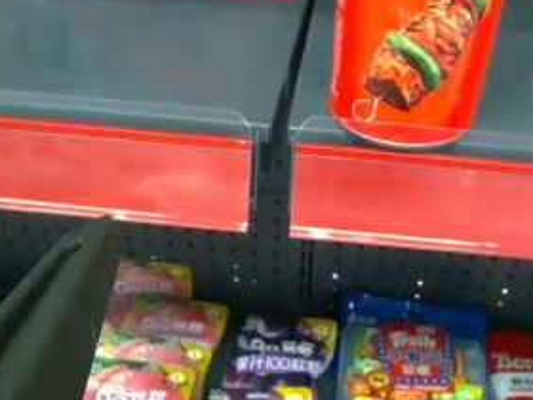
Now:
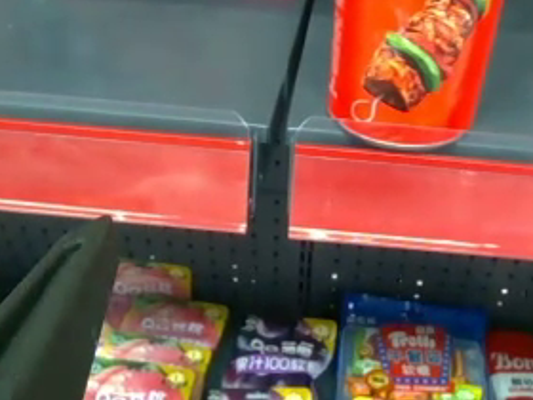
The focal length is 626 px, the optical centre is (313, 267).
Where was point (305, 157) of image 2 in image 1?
[307, 156]
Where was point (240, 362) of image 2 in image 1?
[241, 362]
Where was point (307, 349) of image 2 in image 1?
[308, 349]
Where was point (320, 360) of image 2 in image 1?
[321, 360]
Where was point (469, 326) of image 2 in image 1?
[469, 326]
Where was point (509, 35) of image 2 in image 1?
[509, 34]
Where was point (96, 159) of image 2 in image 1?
[98, 158]
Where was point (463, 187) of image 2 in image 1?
[464, 186]
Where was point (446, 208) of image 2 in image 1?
[447, 207]
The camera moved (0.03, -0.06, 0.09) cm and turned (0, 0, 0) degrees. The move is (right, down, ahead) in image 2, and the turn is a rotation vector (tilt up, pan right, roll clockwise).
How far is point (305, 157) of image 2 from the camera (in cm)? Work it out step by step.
Same point in image 1: (307, 156)
Lens distortion: small
Without the rotation = (307, 156) rotated by (0, 0, 0) degrees = (307, 156)
Disparity in x = 307 - 305 = 2 px, too small to triangulate
Estimated depth ≈ 25.4 cm
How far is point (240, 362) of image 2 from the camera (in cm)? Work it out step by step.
Same point in image 1: (241, 362)
Lens distortion: small
Without the rotation = (241, 362) rotated by (0, 0, 0) degrees = (241, 362)
Disparity in x = 241 - 240 = 1 px, too small to triangulate
Estimated depth ≈ 64.2 cm
